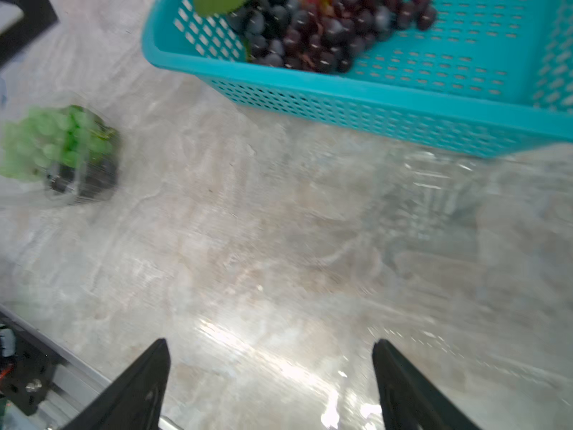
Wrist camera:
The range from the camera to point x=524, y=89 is 0.236 m.
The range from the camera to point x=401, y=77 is 0.261 m.
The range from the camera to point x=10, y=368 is 0.313 m.
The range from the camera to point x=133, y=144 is 0.358 m.
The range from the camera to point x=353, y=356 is 0.237 m.
